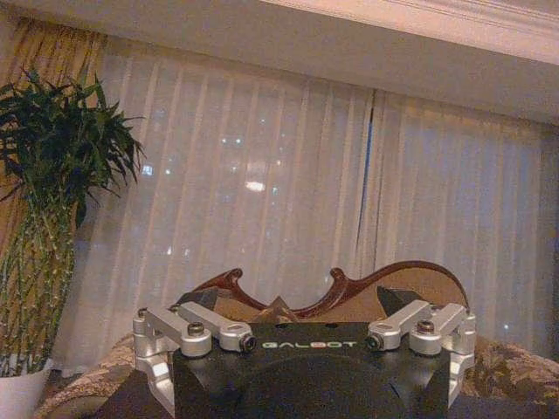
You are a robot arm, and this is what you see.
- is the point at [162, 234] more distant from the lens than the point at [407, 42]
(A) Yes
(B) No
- A
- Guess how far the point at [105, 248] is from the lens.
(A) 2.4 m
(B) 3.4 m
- A
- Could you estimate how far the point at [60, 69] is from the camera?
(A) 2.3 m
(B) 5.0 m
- A
